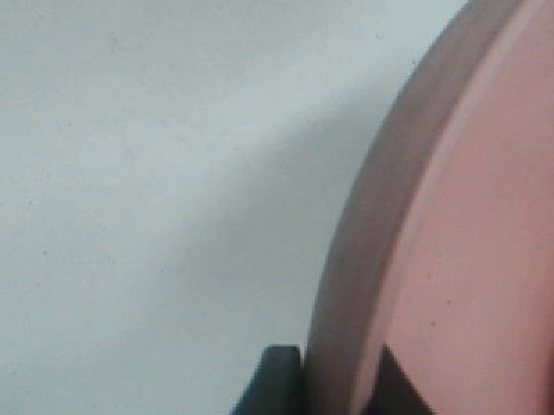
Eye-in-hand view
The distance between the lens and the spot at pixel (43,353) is 26.2 centimeters.
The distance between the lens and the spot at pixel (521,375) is 15.2 centimeters.
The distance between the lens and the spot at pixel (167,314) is 28.5 centimeters.
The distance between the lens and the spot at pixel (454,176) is 13.4 centimeters.
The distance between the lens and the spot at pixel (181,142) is 28.2 centimeters.
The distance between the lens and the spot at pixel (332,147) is 32.1 centimeters.
